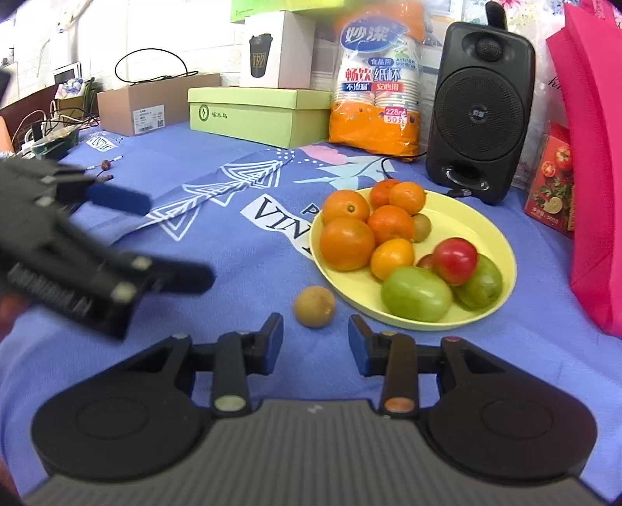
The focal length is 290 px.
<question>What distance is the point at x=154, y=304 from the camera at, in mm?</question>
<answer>183 mm.</answer>
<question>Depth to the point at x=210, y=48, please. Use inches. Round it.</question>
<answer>24 in.</answer>
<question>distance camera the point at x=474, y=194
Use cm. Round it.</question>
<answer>33 cm.</answer>
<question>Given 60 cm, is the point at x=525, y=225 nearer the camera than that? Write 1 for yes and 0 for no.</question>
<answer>1</answer>
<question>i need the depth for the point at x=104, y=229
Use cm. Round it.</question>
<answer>24 cm.</answer>
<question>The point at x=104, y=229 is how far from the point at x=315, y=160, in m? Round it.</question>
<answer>0.29 m.</answer>
